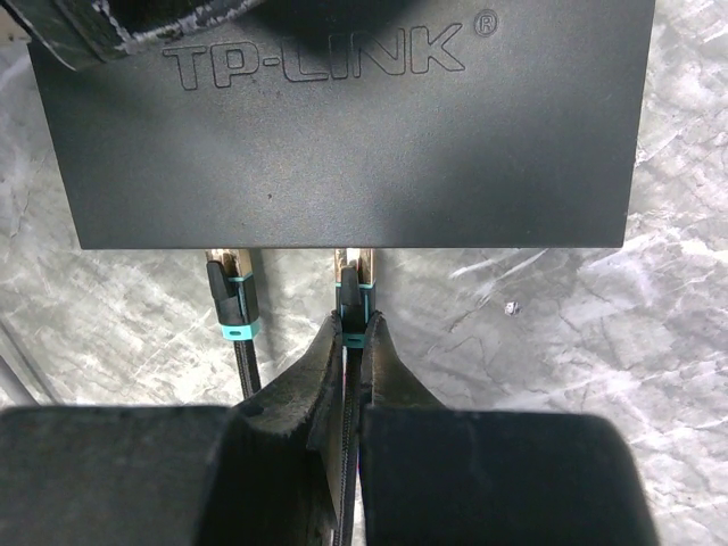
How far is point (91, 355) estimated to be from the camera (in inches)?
7.36

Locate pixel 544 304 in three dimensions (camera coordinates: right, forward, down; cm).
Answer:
(5.7, 14.7, 1.1)

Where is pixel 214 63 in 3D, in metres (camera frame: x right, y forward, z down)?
(-0.041, 0.117, -0.055)

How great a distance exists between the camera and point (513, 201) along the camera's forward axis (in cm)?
12.1

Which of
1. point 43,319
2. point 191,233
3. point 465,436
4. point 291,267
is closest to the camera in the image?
point 465,436

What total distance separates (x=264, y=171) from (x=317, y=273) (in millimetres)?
45

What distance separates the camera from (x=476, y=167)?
11.9cm

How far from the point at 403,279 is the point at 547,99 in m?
0.07

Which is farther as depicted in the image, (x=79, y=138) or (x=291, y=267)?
(x=291, y=267)

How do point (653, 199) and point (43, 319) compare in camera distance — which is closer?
point (653, 199)

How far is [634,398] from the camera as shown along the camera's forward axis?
15.3 cm

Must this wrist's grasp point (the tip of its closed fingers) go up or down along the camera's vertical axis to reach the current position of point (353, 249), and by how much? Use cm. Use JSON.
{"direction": "up", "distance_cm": 2.5}

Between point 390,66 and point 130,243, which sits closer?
point 390,66

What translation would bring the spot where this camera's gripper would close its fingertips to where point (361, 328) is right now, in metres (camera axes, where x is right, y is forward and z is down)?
(0.002, -0.020, -0.002)

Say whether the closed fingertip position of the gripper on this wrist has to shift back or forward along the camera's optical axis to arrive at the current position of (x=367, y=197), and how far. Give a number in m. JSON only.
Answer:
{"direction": "back", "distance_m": 0.025}

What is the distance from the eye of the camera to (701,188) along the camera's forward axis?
0.13 meters

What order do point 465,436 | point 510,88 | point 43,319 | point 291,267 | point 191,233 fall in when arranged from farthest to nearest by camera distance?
1. point 43,319
2. point 291,267
3. point 191,233
4. point 510,88
5. point 465,436

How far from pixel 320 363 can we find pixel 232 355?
87mm

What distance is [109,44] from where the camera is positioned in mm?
62

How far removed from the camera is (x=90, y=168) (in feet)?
0.43

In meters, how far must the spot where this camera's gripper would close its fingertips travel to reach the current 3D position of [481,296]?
0.04

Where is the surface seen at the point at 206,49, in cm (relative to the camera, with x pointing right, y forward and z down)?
(-4.3, 11.6, -5.8)

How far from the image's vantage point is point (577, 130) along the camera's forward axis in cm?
11.3

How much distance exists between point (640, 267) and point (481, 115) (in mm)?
72

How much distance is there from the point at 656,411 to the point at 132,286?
19.7 cm

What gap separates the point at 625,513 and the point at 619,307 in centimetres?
13.1

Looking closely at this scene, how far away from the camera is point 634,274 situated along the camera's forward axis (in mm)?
139
